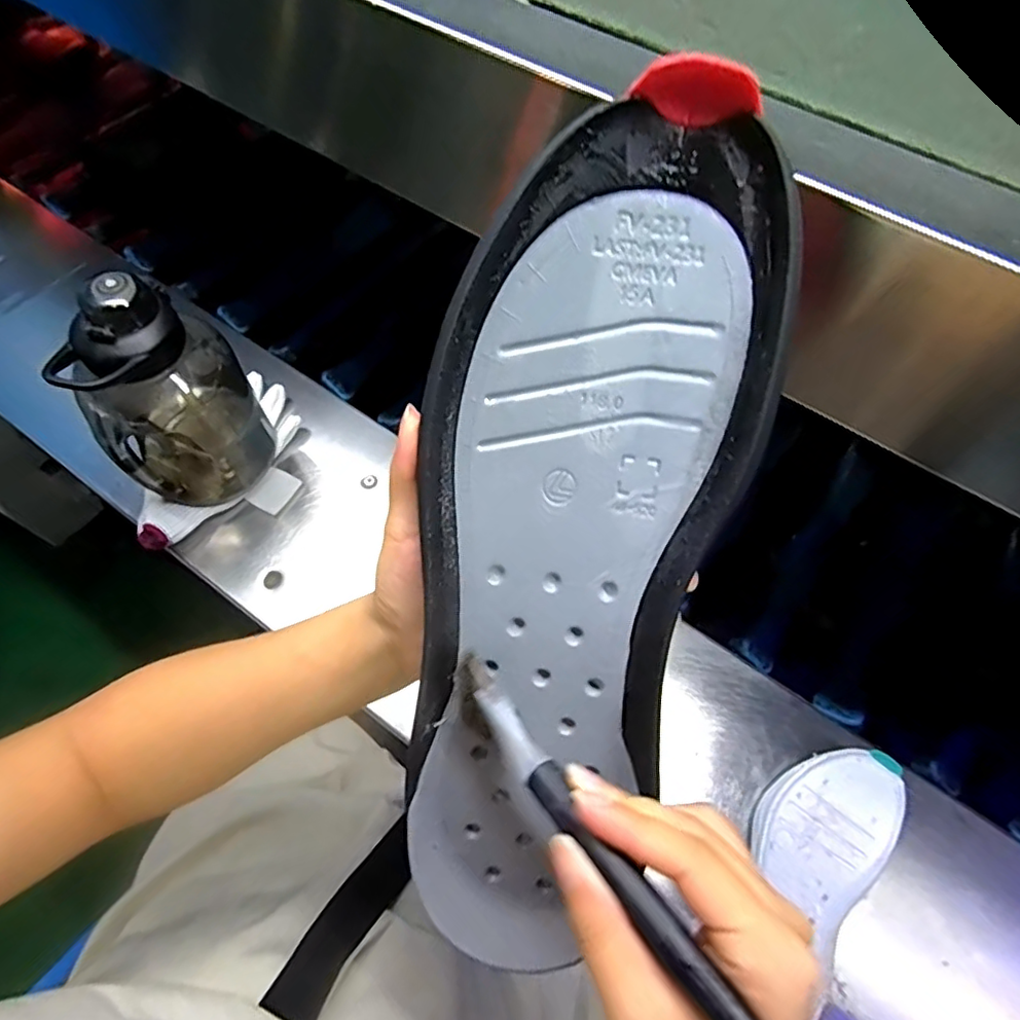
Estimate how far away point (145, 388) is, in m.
0.469
